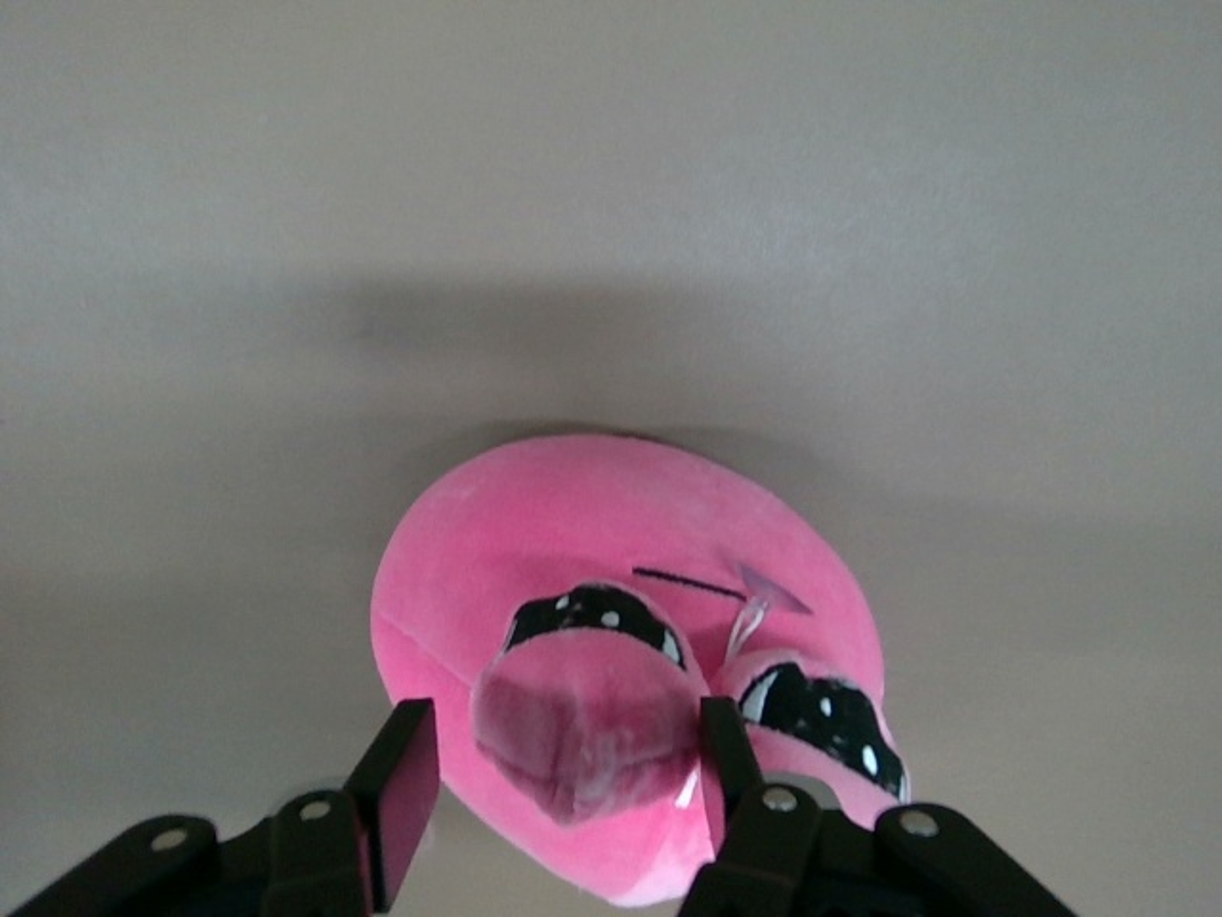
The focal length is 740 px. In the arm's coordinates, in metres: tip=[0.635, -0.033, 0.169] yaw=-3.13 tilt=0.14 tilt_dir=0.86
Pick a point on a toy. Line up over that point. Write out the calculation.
Toy: at (587, 583)
Where the gripper would land: (567, 730)
Error right in the picture ≈ 0.000 m
Error up in the picture ≈ 0.019 m
Picture right, in the arm's axes = (cos(yaw), sin(yaw)) = (cos(-3.13), sin(-3.13)) = (-1.000, -0.012)
Picture up, in the arm's axes = (-sin(yaw), cos(yaw)) = (0.012, -1.000)
Move = error right × picture right + error up × picture up = 0.000 × (-1.000, -0.012) + 0.019 × (0.012, -1.000) = (0.000, -0.019) m
Goal = tip + move = (0.635, -0.033) + (0.000, -0.019) = (0.635, -0.052) m
Distance to move = √(0.000² + (-0.019)²) = 0.019 m
Lined up before the move (within 0.02 m)? 0.019 < 0.02, so yes
